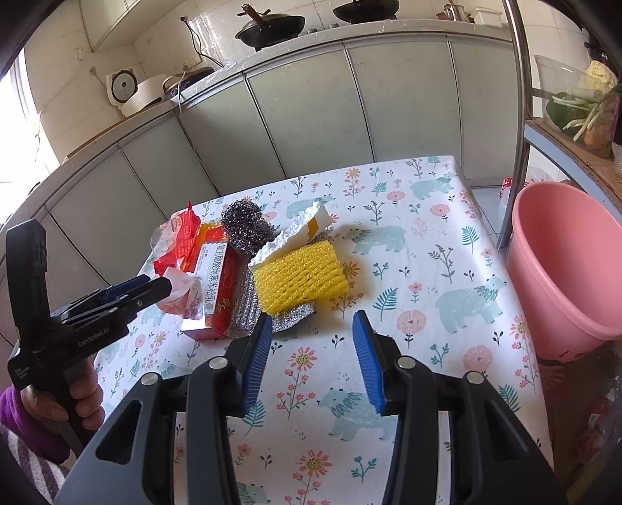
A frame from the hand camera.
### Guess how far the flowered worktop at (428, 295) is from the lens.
Roughly 17.7 centimeters.

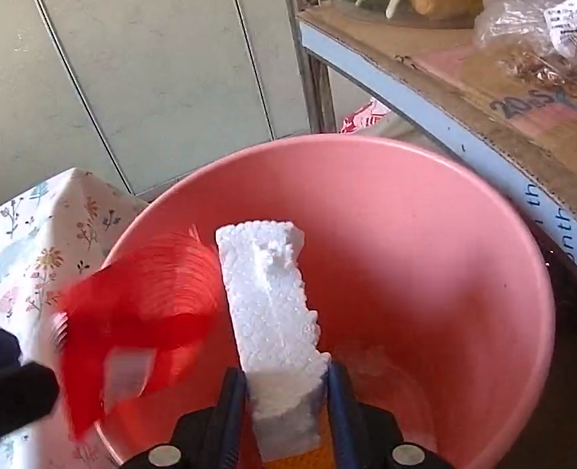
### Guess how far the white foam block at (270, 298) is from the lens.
Roughly 13.8 centimeters.

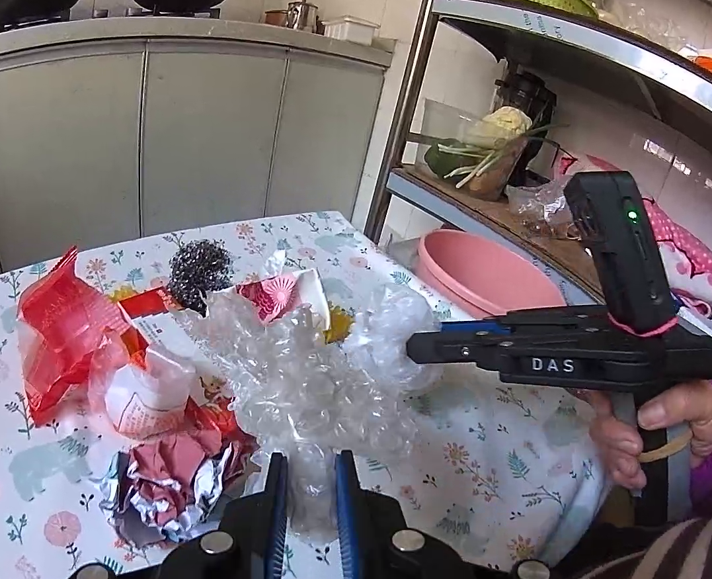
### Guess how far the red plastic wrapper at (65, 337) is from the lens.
Roughly 22.4 centimeters.

